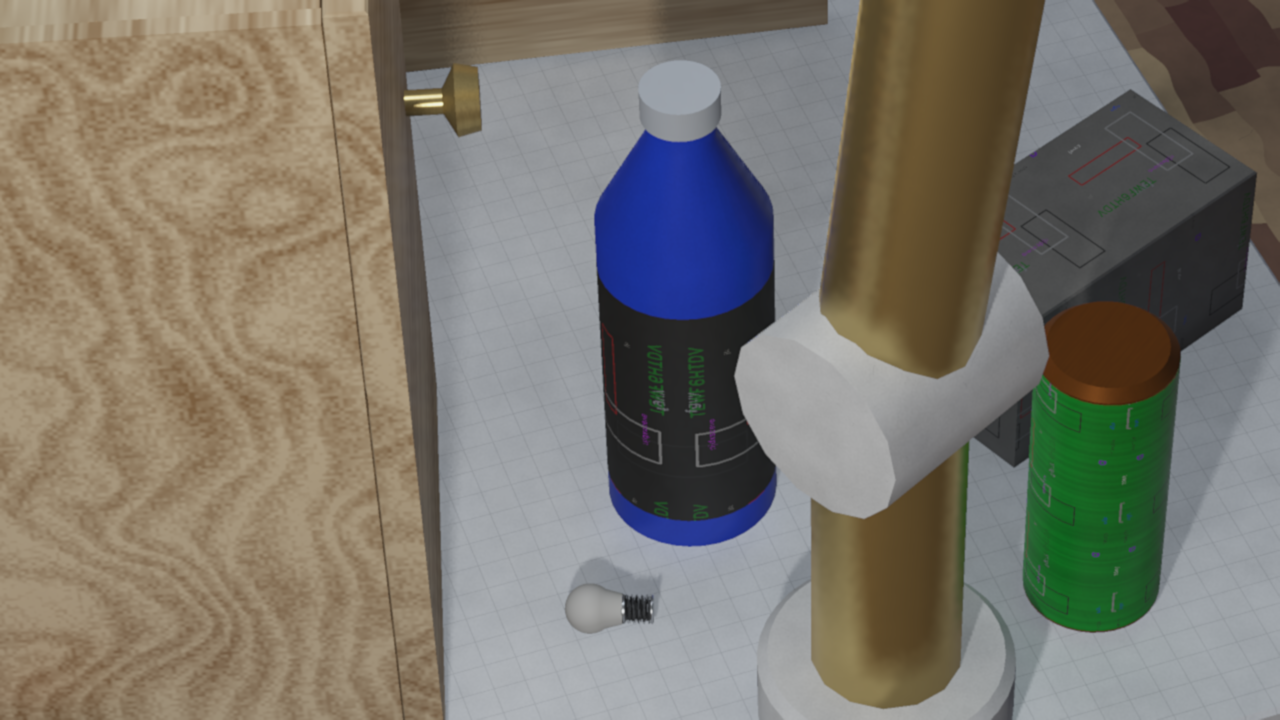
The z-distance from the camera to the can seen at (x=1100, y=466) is 4.7 feet.
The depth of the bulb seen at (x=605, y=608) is 4.9 feet.
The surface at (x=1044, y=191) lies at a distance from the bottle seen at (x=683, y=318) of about 0.6 feet.
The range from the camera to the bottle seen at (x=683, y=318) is 4.7 feet.
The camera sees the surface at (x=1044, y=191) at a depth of 5.1 feet.
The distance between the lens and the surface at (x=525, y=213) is 5.5 feet.
